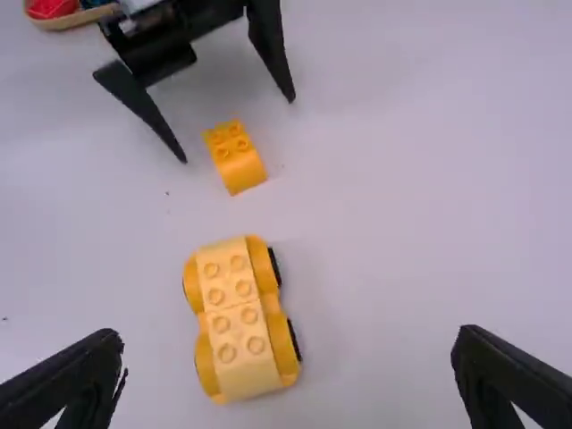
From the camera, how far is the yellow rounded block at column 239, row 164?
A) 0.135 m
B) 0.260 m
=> B
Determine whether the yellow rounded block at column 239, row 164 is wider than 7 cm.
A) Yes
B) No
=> B
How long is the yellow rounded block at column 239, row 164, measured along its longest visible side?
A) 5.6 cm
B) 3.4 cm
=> A
